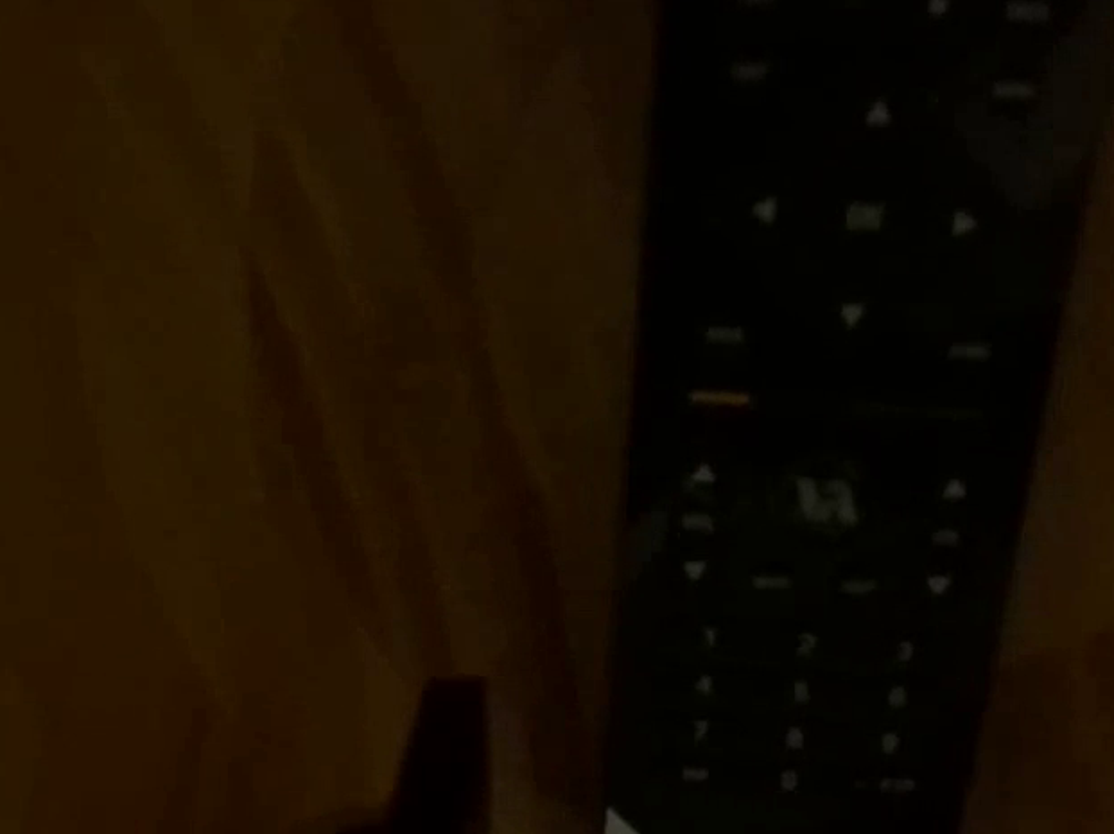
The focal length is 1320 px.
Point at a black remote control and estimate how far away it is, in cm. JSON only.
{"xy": [838, 438], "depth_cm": 18.3}
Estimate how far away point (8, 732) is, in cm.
18.0
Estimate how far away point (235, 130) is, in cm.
17.0
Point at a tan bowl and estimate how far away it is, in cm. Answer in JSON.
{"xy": [76, 370], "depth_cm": 17.3}
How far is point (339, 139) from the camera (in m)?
0.178
